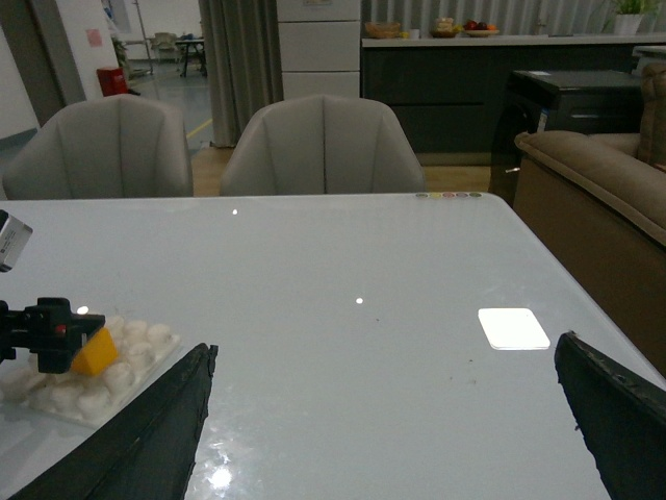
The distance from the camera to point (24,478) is 345 mm.
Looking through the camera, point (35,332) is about 349 mm away.
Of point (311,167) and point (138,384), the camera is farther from point (311,167).
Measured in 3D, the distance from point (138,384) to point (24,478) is 110 mm.
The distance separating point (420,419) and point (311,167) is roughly 719 mm.
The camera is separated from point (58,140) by 1033 mm.
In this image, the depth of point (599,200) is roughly 1176 mm.
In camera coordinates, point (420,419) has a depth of 396 mm.
